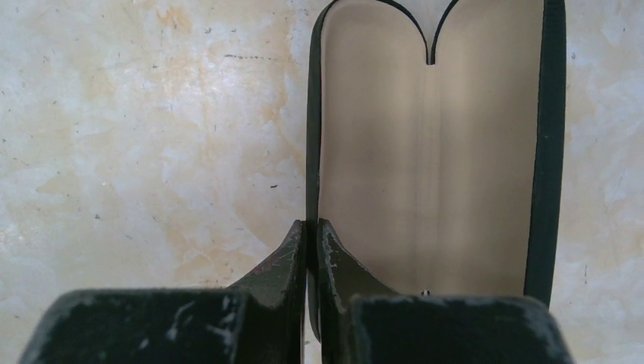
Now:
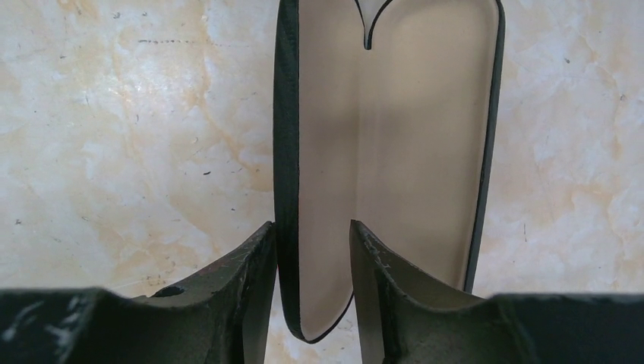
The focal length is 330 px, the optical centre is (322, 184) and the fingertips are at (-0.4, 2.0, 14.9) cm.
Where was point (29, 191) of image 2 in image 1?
[110, 188]
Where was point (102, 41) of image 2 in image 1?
[191, 54]
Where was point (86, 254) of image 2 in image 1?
[152, 253]
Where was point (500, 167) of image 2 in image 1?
[566, 205]
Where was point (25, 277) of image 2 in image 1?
[96, 269]
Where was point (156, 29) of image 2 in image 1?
[242, 45]
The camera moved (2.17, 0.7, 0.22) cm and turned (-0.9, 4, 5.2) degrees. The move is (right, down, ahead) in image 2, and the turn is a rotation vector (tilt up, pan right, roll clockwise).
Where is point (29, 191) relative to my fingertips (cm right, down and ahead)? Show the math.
In image 1: (110, 188)
Lens distortion: small
Corrected for the turn = (110, 188) rotated by (0.9, -4, -5.2) degrees = (77, 204)
Parallax in x = 77 - 29 = 48 px
Pixels from centre = 77 - 322 = -245 px
Depth = (focal length * move right - pixels from centre * move ahead) / parallax = (330 * 2.17 - (-245) * 0.22) / 48 = (716.1 - (-53.9)) / 48 = 770 / 48 = 16.0 cm
Right of the camera ≈ -14.4 cm
Down from the camera ≈ 0.3 cm
Offset = (right, down, depth) - fingertips = (-14.4, 0.3, 16.0) - (-0.4, 2.0, 14.9) = (-14.0, -1.7, 1.1) cm
Between the fingers? no
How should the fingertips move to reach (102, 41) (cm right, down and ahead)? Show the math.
In image 1: (191, 54)
Lens distortion: small
Corrected for the turn = (191, 54) rotated by (0.9, -4, -5.2) degrees = (151, 58)
Parallax in x = 151 - 102 = 49 px
Pixels from centre = 151 - 322 = -171 px
Depth = (focal length * move right - pixels from centre * move ahead) / parallax = (330 * 2.17 - (-171) * 0.22) / 49 = (716.1 - (-37.62)) / 49 = 753.72 / 49 = 15.4 cm
Right of the camera ≈ -10.4 cm
Down from the camera ≈ -6.8 cm
Offset = (right, down, depth) - fingertips = (-10.4, -6.8, 15.4) - (-0.4, 2.0, 14.9) = (-10.0, -8.8, 0.5) cm
Between the fingers? no
